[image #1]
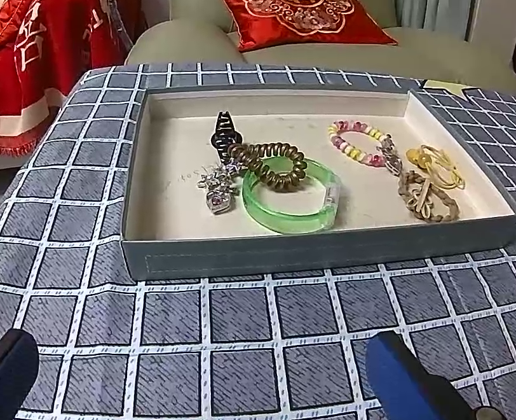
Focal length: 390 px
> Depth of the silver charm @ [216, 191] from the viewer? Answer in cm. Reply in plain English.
Depth: 29.1 centimetres.
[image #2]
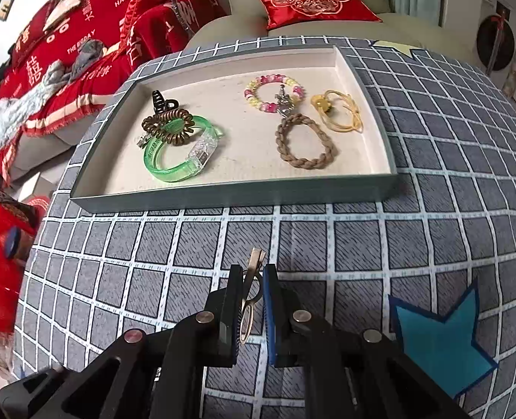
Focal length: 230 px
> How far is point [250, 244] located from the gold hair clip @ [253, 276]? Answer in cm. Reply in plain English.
Estimated: 3.9 centimetres.
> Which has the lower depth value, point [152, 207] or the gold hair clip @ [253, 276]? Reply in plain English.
The gold hair clip @ [253, 276].
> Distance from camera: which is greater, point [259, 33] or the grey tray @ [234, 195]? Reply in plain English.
That would be point [259, 33].
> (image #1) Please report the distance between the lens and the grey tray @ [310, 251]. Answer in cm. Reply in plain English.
The depth is 23.8 centimetres.
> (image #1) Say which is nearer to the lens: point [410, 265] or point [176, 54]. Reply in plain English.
Point [410, 265] is in front.
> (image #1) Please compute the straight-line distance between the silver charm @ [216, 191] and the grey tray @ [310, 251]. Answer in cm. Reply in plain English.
I get 9.1 centimetres.
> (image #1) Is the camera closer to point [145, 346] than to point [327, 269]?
yes
